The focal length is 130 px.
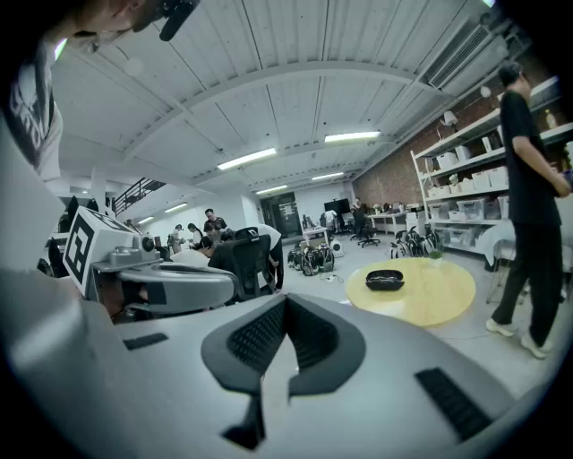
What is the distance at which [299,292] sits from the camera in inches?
76.43

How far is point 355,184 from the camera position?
5.225 meters

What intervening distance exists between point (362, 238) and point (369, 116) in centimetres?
355.1

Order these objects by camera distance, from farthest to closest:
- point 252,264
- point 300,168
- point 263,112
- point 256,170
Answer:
1. point 300,168
2. point 256,170
3. point 263,112
4. point 252,264

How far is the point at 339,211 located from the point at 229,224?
4.152 metres

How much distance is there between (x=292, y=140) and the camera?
105.79 inches

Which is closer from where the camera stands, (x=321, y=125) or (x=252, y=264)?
(x=252, y=264)

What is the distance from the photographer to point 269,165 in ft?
12.228

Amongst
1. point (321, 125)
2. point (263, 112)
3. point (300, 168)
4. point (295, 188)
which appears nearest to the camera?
point (263, 112)

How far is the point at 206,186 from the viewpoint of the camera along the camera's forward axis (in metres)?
3.824

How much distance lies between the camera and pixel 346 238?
4838mm

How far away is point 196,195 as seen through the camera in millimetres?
4345

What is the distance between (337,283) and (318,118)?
9.583ft

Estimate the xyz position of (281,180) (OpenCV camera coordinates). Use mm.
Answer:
(-173, -1705, 4863)

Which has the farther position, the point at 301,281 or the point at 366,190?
the point at 366,190

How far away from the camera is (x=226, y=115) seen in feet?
5.277

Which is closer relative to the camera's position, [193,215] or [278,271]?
[278,271]

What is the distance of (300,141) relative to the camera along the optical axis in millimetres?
2778

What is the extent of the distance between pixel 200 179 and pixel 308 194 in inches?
149.34

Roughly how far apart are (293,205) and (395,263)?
467.3cm

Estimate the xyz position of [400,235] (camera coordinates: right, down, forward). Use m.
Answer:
(1.778, 0.137, 1.731)

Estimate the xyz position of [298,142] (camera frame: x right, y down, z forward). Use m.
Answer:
(0.283, -1.935, 2.798)

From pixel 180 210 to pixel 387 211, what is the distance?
7.204 metres
